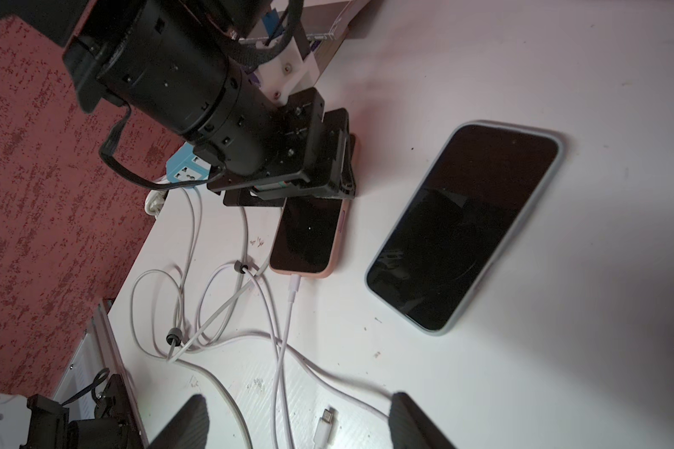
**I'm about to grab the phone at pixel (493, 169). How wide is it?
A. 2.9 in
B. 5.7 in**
A

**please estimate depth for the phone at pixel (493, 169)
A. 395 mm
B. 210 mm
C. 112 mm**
B

